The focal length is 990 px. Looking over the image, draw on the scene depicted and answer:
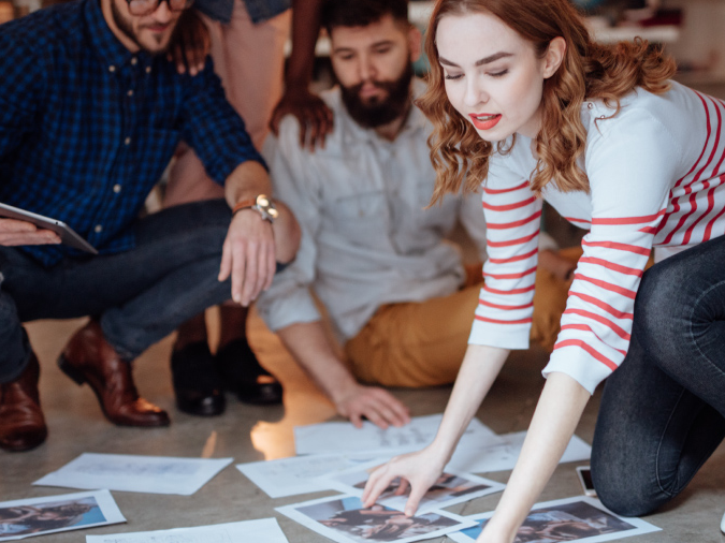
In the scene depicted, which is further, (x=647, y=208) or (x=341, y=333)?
(x=341, y=333)

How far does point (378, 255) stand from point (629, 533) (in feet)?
3.39

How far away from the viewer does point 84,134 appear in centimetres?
204

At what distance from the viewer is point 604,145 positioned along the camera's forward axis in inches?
49.8

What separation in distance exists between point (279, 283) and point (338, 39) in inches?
22.3

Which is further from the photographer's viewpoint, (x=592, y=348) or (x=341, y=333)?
(x=341, y=333)

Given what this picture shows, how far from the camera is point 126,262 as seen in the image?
212 centimetres

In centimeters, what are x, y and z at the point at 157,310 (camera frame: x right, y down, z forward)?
(-44, 8, 213)

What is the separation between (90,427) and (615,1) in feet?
13.1

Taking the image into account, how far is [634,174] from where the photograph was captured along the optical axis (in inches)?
48.2

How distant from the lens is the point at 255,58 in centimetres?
248

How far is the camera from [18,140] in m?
1.98

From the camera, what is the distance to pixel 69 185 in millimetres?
2047

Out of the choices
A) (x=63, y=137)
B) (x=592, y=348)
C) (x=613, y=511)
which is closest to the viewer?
(x=592, y=348)

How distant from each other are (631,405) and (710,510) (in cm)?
22

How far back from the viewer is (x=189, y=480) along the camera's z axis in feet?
5.92

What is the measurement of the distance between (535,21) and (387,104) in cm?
98

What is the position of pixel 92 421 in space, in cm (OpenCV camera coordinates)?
(-59, 33, 219)

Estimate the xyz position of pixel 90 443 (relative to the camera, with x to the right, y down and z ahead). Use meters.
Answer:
(-0.56, 0.35, 2.04)

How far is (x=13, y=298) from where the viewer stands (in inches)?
77.5

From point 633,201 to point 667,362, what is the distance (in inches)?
12.1

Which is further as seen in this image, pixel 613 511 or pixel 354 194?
pixel 354 194

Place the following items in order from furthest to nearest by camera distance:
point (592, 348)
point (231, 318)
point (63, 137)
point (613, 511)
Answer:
point (231, 318) > point (63, 137) > point (613, 511) > point (592, 348)
